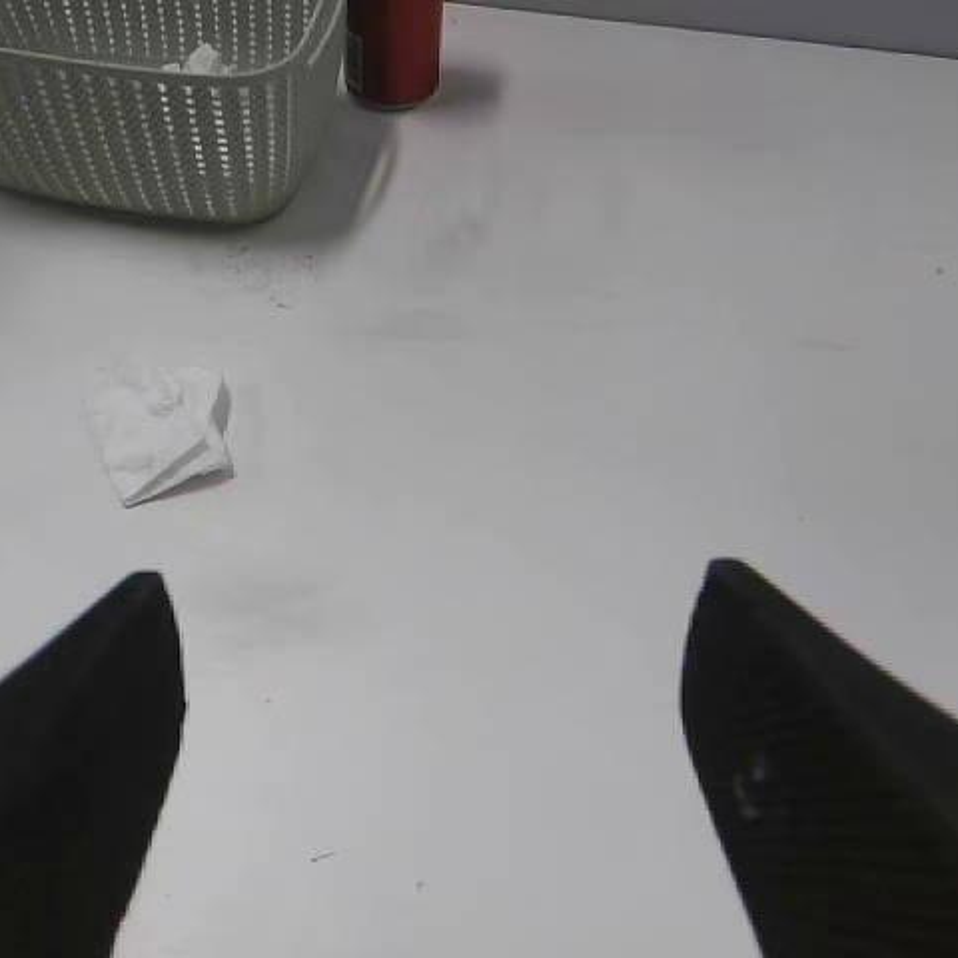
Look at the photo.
Which way should I slide the crop box to centre the paper near column 154, row 418, right or left? Answer: left
For the longest reach from an image edge to the paper near column 154, row 418, should the arm enter from the left or right edge? Answer: right
